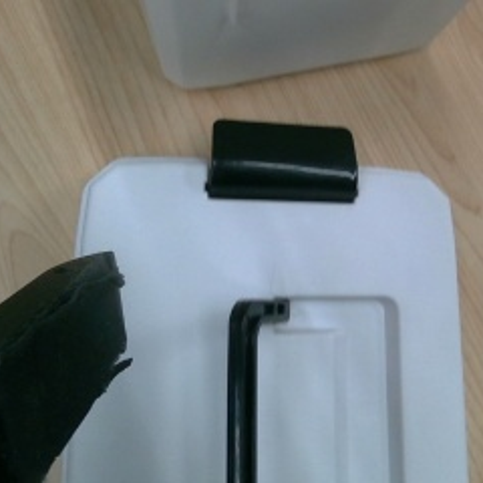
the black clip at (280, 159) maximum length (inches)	3
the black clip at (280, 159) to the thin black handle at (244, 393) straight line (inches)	4
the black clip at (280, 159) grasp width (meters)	0.04
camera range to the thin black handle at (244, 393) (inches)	7
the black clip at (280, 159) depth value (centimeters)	20
